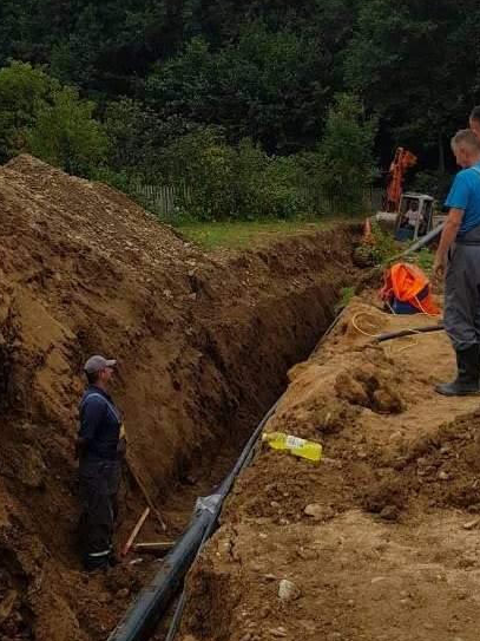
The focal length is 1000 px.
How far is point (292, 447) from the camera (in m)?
6.234
